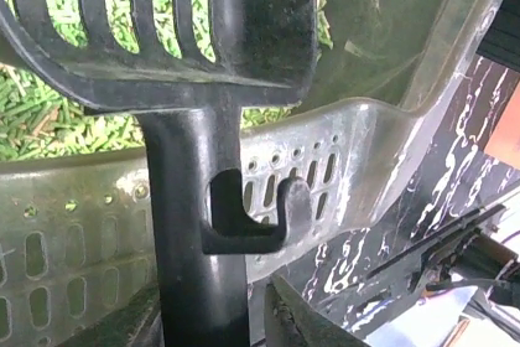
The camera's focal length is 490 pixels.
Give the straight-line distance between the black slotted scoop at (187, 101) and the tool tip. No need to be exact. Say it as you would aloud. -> seven centimetres
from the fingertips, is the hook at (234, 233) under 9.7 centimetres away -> yes
